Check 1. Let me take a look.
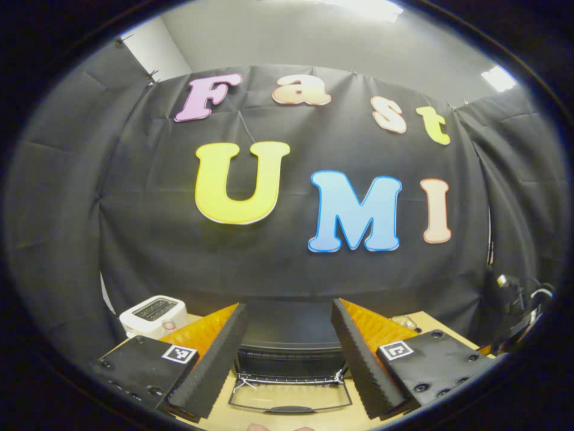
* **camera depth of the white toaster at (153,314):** 0.371m.
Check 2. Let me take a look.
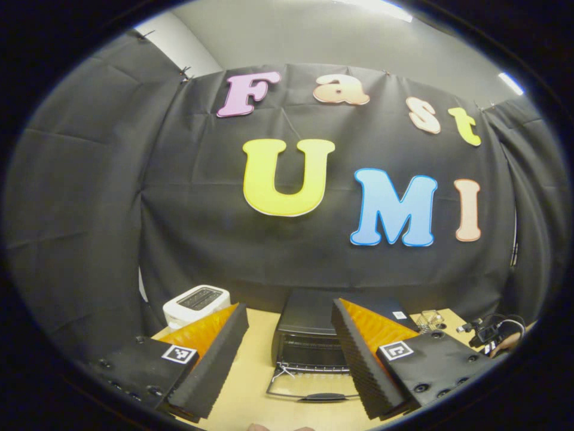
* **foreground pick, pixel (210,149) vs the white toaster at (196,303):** The white toaster at (196,303).
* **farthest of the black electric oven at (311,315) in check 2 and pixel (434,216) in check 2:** Pixel (434,216) in check 2.
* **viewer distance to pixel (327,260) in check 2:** 0.671m.
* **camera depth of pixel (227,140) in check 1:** 0.664m.
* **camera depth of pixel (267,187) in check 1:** 0.638m.
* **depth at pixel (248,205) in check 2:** 0.702m.
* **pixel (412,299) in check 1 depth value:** 0.638m.
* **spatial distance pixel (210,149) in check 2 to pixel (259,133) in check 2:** 0.230m.
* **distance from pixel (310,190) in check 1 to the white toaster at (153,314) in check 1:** 0.674m.
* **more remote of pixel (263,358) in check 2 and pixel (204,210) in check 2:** Pixel (204,210) in check 2.
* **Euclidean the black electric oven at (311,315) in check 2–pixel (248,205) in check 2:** 0.482m.
